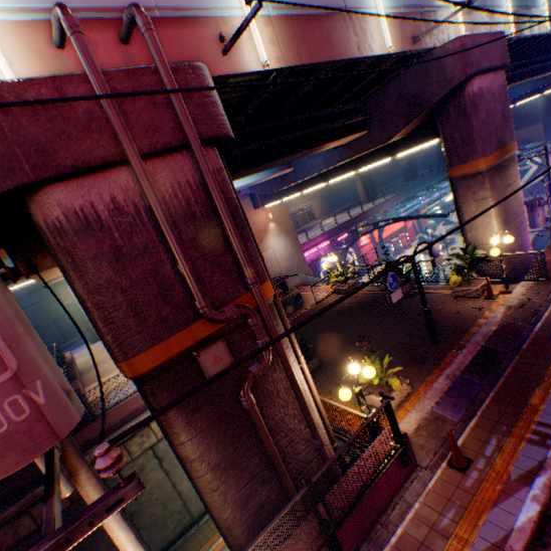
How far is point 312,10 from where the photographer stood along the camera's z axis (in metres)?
8.62

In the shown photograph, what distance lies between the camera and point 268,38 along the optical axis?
7828 mm

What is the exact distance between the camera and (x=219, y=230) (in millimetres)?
6084

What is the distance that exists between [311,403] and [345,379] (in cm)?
387

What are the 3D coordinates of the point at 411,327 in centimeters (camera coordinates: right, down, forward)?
(531, 205, 1250)

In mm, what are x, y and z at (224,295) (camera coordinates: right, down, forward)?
(-966, 389, 6088)

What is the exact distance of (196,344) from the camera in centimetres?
575

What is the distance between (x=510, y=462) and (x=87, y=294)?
8.61 m

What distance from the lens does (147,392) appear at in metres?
5.40

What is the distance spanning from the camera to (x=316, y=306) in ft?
60.9

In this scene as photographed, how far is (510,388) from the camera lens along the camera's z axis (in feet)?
26.9

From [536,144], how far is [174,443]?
180 feet

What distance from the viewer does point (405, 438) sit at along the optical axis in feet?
22.4

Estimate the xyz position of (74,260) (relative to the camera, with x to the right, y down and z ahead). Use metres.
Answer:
(-3.00, -0.21, 4.80)

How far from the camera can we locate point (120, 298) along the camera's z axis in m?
5.06

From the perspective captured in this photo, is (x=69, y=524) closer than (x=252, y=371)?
Yes

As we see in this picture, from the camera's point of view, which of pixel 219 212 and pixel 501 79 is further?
pixel 501 79

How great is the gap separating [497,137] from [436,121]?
238cm

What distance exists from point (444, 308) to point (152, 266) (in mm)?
11768

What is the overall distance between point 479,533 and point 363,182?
55.0 metres

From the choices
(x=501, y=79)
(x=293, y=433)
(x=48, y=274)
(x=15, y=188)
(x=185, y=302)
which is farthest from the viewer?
(x=501, y=79)

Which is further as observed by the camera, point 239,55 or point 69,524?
point 239,55

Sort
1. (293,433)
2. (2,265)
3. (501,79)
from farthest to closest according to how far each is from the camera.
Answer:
1. (501,79)
2. (293,433)
3. (2,265)
